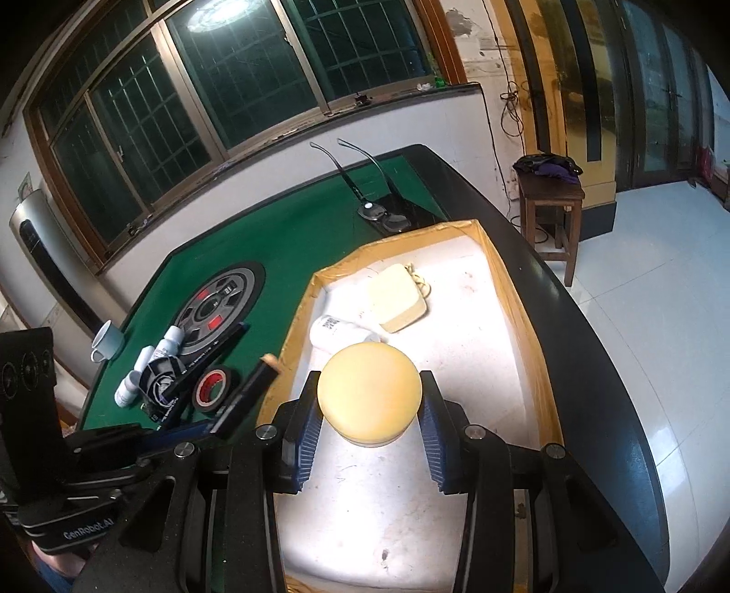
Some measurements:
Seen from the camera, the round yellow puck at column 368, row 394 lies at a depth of 9.8 cm.
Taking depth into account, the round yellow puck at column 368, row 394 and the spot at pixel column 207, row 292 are 46.6 cm apart.
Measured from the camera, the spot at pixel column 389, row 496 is 15.2 cm away.
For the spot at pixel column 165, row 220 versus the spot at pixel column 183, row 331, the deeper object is the spot at pixel column 165, row 220.
